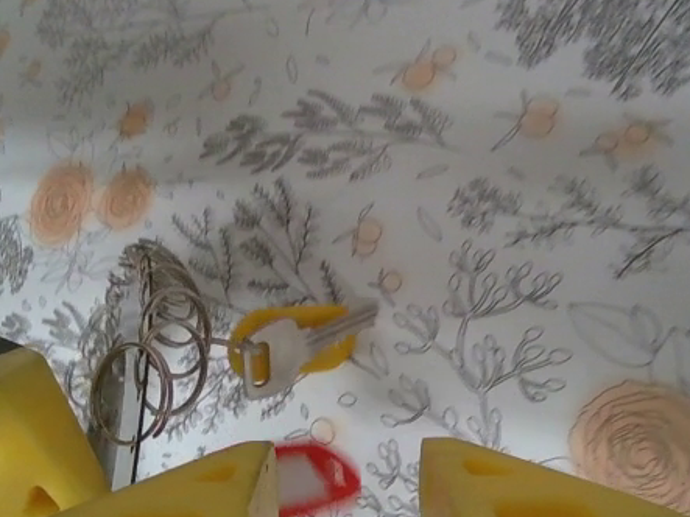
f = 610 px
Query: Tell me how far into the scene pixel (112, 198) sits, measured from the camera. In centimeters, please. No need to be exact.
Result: It's roughly 27 cm from the lens.
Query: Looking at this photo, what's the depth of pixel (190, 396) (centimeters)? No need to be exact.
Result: Around 22 cm.
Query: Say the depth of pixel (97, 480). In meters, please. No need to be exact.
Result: Close to 0.12 m.
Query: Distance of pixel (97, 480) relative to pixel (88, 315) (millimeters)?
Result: I'd say 161 mm.
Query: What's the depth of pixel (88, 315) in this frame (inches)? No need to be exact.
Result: 10 in or so.
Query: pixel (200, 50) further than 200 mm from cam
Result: Yep.
